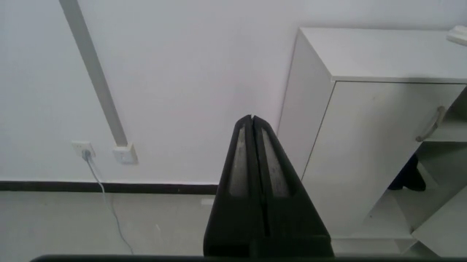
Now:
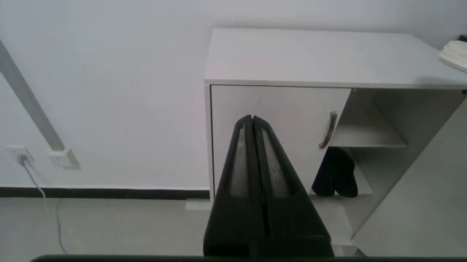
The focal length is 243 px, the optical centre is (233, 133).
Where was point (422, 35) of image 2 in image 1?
out of view
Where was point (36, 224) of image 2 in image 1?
[95, 218]
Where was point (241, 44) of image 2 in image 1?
[339, 42]
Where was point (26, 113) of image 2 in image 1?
[100, 110]
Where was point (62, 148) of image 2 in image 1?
[125, 144]
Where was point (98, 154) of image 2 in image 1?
[160, 150]
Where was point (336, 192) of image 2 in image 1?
[403, 186]
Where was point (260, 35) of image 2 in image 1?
[349, 34]
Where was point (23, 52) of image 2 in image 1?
[111, 52]
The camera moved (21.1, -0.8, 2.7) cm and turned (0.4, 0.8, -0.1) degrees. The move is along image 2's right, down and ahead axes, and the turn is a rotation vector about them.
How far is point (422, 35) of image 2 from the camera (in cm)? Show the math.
Match in image 1: out of view, so can't triangulate
Depth ≈ 63.8 cm
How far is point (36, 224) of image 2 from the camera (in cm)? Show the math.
Match in image 1: (95, 218)
Lens distortion: small
With the camera's turn undone = (95, 218) rotated by (-0.4, -0.8, 0.1) degrees = (90, 220)
Shift in x = 90 − 36 = 54 px
Pixels from centre = 90 − 233 = -143 px
Depth = (focal length × move right − pixels from centre × move ahead) ÷ shift = (243 × 21.1 − (-143) × 2.7) ÷ 54 = (5127.3 − (-386.1)) ÷ 54 = 5513.4 ÷ 54 = 102.1 cm
